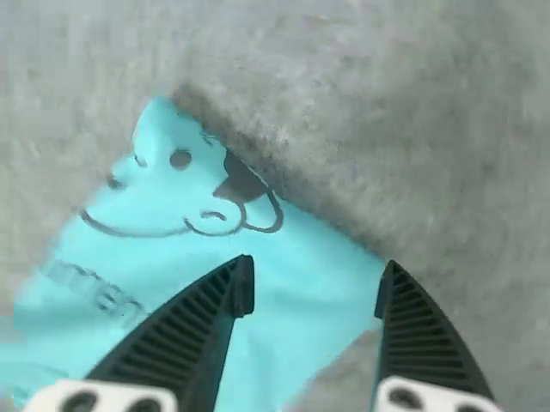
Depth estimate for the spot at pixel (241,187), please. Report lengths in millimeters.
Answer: 192 mm
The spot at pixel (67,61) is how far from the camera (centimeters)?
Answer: 19.1 cm
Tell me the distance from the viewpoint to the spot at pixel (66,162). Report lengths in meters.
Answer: 0.199 m
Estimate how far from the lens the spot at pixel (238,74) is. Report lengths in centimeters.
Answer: 19.2 cm
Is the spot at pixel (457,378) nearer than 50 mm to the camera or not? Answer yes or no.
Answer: No
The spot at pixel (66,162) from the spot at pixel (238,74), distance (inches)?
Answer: 3.9 in
